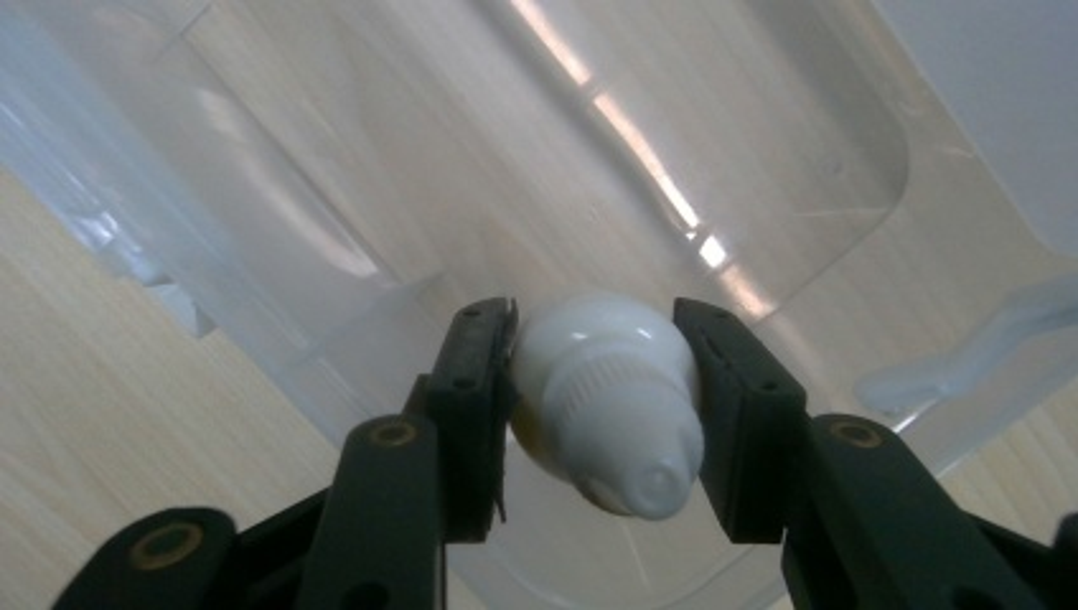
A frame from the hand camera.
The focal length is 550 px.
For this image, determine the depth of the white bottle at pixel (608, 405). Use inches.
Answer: 2.9 in
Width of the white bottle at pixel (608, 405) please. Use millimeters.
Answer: 28 mm
